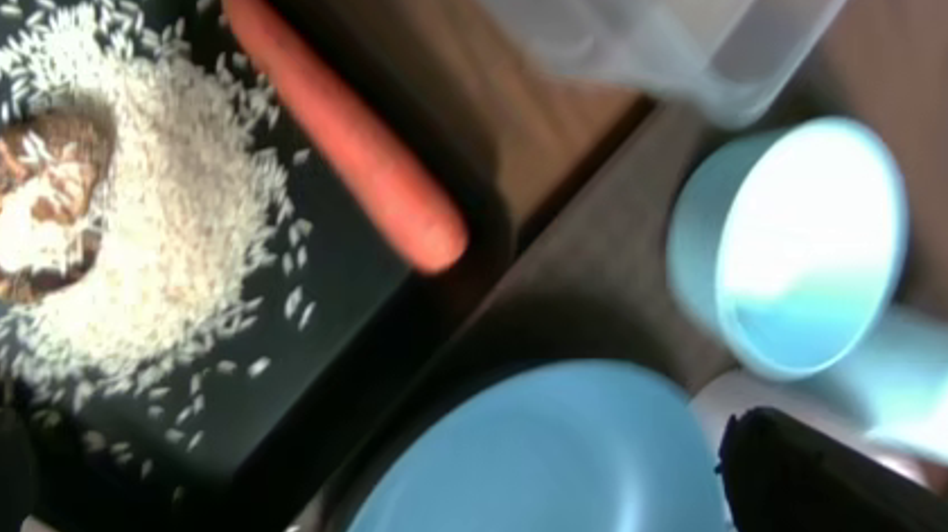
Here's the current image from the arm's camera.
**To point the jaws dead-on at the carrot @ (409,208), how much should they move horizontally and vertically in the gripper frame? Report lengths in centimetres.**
Right by 1.1cm and down by 5.8cm

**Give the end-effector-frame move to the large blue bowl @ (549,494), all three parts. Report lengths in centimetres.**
Right by 8.2cm, down by 21.9cm and forward by 18.3cm

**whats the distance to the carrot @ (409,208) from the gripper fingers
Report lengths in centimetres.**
Approximately 18.7cm

